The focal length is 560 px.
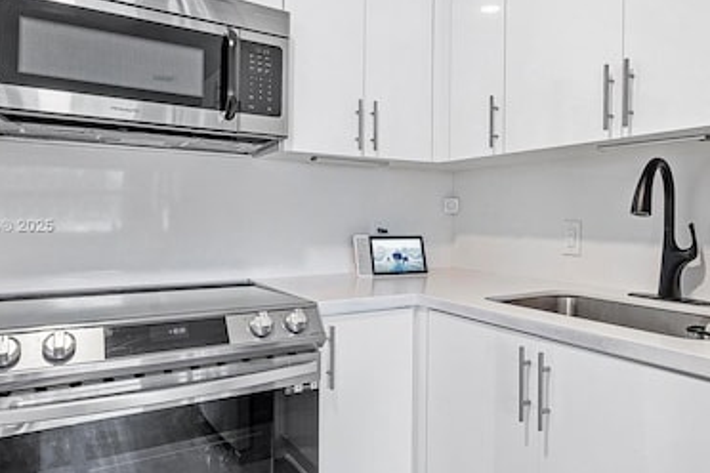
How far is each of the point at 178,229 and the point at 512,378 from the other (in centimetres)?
126

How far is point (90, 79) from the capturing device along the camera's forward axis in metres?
1.56

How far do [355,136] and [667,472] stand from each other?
4.59ft

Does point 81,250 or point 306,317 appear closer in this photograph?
point 306,317

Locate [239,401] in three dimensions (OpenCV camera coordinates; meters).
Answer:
(-0.29, 0.43, 1.51)

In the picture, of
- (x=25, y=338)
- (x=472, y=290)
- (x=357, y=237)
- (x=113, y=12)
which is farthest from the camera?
(x=357, y=237)

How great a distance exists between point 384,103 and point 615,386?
4.24 feet

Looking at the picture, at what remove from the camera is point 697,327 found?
1407 mm

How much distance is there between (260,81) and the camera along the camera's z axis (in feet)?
5.80

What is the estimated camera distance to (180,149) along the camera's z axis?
80.3 inches

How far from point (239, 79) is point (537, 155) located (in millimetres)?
1031

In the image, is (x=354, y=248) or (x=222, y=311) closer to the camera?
(x=222, y=311)

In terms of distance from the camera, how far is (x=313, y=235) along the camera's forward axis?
2.29 metres

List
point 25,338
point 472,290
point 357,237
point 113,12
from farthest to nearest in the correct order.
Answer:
point 357,237
point 472,290
point 113,12
point 25,338

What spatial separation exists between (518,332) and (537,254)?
83cm

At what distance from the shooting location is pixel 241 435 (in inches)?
59.8

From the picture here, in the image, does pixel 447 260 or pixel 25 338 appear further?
pixel 447 260

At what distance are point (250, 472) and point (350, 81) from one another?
1280mm

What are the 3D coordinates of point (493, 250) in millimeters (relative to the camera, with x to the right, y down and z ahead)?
(615, 62, 2414)

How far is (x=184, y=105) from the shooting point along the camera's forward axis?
1.67 meters

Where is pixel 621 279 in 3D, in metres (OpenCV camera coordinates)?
(0.92, 0.15, 1.84)

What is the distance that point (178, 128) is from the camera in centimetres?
170

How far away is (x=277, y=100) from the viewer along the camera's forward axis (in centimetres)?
180
